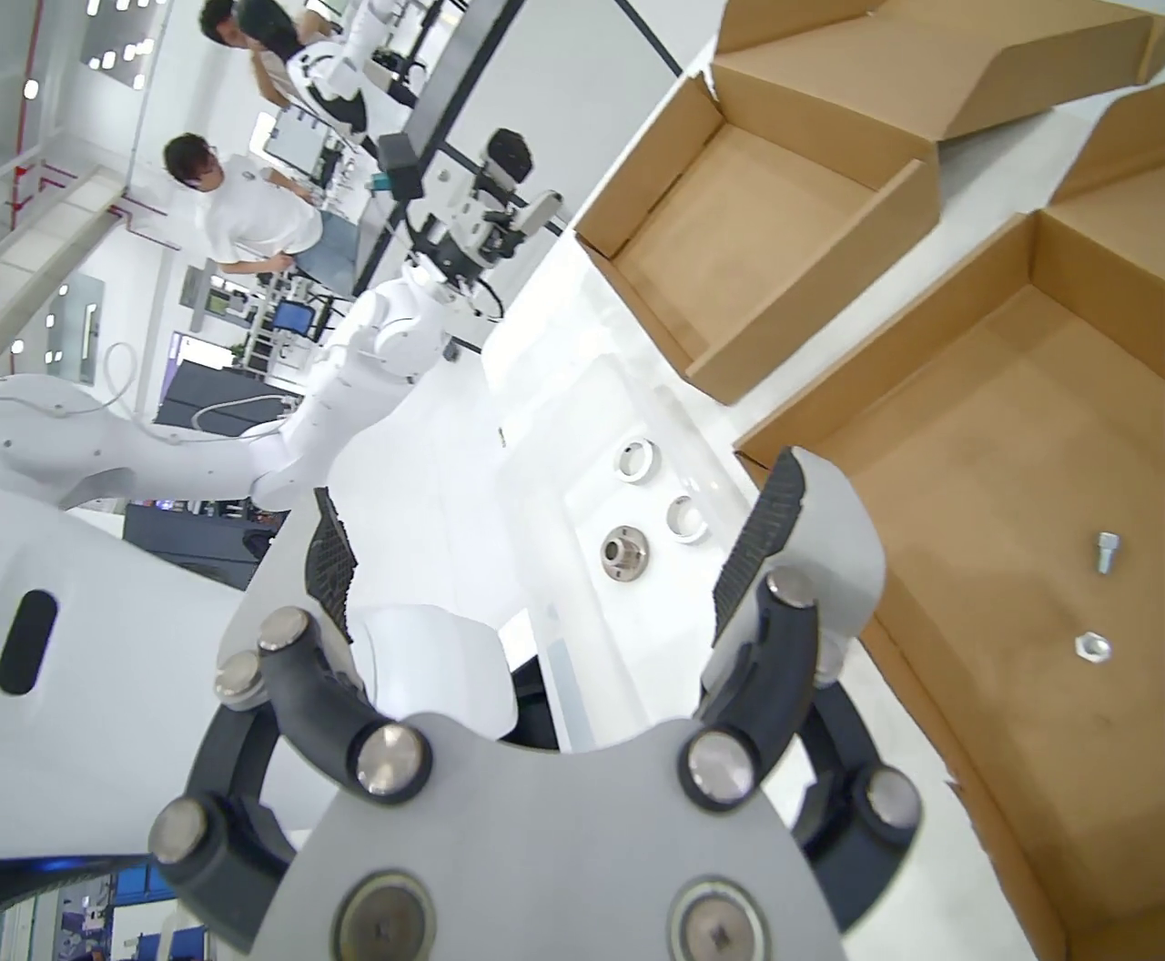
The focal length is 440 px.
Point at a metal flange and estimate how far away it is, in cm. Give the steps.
Location: (625, 553)
Opposite edges: (625, 526), (625, 581)
Span in the image = 581 - 526 = 55 px
True span ≈ 5.5 cm
Distance from the camera = focal length × true span / span in the image = 440 × 5.5 / 55 = 44.0 cm
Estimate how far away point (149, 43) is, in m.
3.40
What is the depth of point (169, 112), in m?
3.75
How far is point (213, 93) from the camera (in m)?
3.75
